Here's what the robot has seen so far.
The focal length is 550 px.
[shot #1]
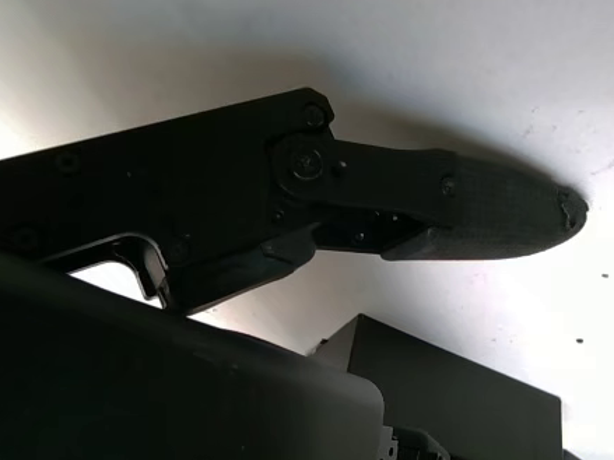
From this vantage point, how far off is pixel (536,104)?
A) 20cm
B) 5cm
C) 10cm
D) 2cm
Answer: C
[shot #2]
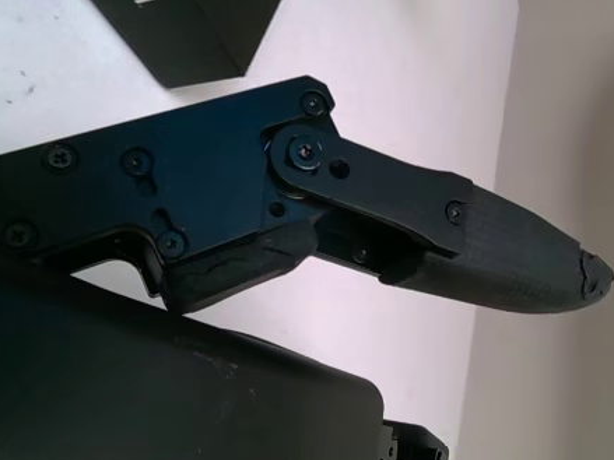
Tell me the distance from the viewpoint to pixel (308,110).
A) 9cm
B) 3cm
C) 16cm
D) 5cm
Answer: A
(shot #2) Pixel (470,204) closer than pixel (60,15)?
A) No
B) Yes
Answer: B
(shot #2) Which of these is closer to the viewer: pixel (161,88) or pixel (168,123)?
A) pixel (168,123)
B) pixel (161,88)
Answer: A
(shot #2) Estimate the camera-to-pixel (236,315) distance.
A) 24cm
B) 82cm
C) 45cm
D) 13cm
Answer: A
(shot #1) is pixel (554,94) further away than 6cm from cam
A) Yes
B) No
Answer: A
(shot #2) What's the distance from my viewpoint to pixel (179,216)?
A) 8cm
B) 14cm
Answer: A
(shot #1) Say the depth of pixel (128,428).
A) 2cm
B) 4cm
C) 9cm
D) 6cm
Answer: D
